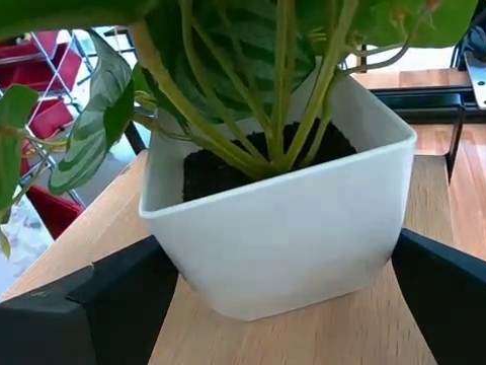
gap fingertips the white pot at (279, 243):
0.025 m.
